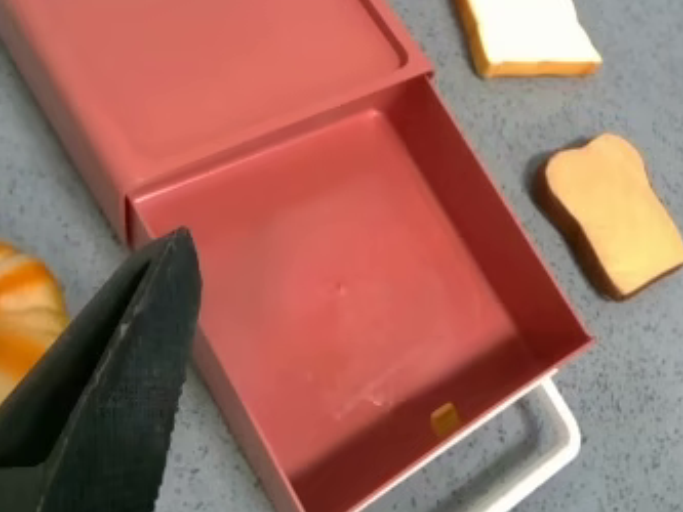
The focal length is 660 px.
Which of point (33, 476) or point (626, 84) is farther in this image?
point (626, 84)

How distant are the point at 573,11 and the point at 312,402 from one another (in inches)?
15.29

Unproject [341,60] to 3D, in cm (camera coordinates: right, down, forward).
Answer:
(0.1, -11.2, 38.2)

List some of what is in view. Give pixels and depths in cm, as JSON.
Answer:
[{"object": "open tray", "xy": [364, 320], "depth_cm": 40.4}]

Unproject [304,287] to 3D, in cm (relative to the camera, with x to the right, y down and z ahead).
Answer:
(-2.1, 1.9, 40.1)

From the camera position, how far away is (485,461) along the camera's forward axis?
390 millimetres

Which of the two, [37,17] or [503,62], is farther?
[503,62]

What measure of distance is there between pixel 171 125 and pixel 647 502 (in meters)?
0.366

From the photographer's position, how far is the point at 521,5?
1.713 feet

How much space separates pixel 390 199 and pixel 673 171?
10.18 inches

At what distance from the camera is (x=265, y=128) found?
0.344 m

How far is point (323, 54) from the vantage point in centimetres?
38.1

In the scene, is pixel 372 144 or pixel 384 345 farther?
pixel 372 144

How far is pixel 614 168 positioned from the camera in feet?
1.571

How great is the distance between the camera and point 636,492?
40.9 centimetres

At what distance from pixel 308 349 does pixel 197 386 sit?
0.214ft

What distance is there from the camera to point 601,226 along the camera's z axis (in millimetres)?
456

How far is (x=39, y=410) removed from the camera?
82mm
